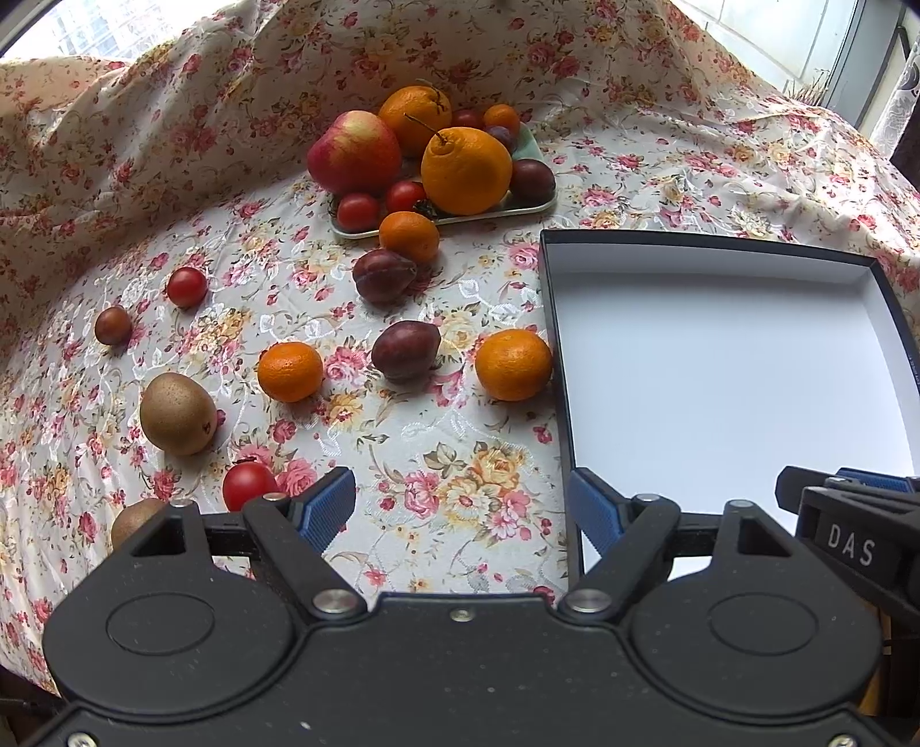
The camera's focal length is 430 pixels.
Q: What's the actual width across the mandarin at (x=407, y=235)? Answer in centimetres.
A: About 3 centimetres, judging by the image.
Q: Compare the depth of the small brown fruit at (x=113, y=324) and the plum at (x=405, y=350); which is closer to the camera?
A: The plum, by the look of it.
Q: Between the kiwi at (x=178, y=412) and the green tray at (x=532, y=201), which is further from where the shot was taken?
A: the green tray
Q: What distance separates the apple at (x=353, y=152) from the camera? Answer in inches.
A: I'd say 11 inches.
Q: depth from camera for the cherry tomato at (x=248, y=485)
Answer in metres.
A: 0.20 metres or so.
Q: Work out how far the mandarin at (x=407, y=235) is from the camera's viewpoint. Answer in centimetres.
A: The camera is 27 centimetres from the mandarin at (x=407, y=235).
